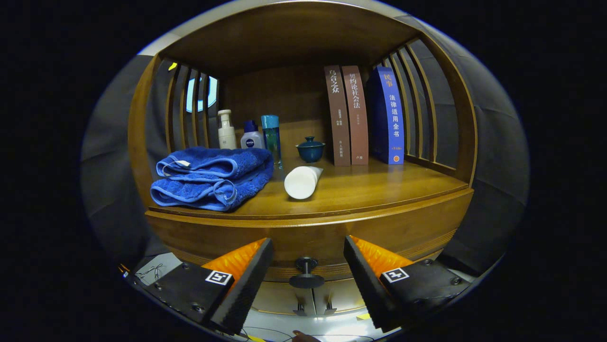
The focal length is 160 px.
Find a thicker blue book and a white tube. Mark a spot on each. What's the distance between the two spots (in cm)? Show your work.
Thicker blue book: pixel (389, 116), depth: about 27.0 cm
White tube: pixel (302, 181), depth: about 17.1 cm
Difference across the image: about 23.3 cm
Depth difference = 27.0 - 17.1 = 9.9 cm
Straight-line distance = sqrt(difference across the image^2 + depth difference^2) = sqrt(23.3^2 + 9.9^2) = 25.3 cm
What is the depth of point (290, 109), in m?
0.429
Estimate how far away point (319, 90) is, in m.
0.410
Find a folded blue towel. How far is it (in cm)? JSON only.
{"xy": [211, 176], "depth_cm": 16.5}
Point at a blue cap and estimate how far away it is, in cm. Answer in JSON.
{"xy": [250, 125], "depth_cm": 34.7}
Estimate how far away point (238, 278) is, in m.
0.068
